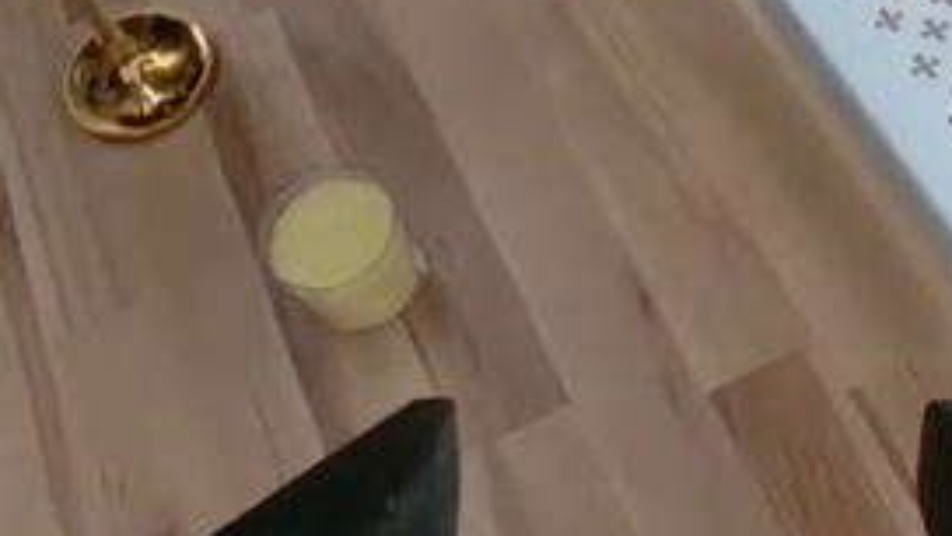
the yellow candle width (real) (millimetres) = 45
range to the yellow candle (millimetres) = 399
